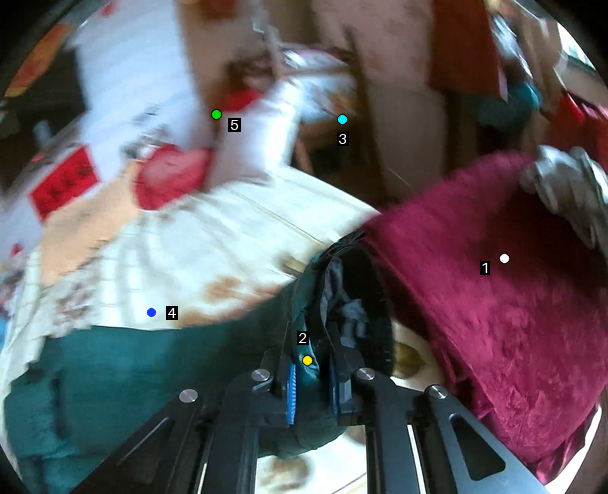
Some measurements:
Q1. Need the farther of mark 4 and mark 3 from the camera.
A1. mark 3

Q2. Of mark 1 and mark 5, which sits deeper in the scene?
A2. mark 5

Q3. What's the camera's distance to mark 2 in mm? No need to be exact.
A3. about 94 millimetres

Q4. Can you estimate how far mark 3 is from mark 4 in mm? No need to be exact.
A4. about 887 millimetres

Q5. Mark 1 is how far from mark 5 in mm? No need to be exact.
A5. about 1213 millimetres

